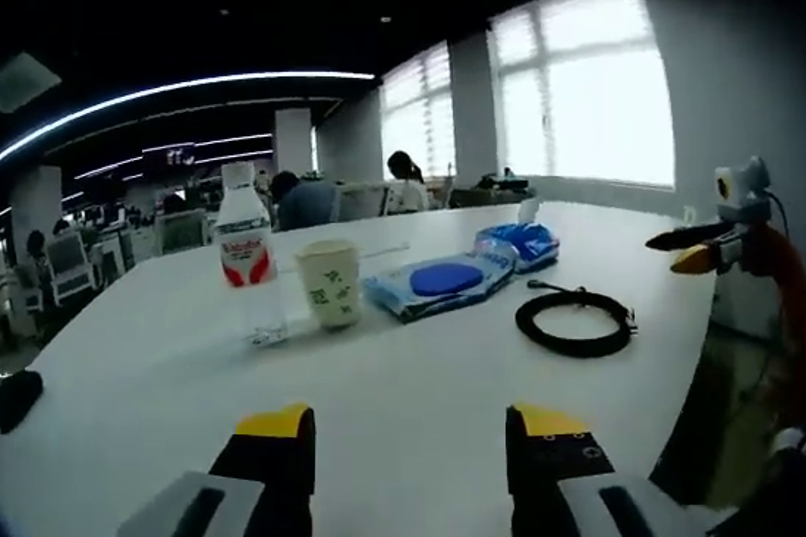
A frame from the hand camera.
Input: how far away is the paper cup at pixel <327, 264> from the camera in this shot
(Unit: centimeters) Number only.
Output: 28.8
Input: need width of the paper cup at pixel <327, 264>
(Unit: centimeters) Number only.
Output: 5.5
Input: Can you tell me whether the blue tissue pack at pixel <415, 291> or the bottle is closer to the camera?
Output: bottle
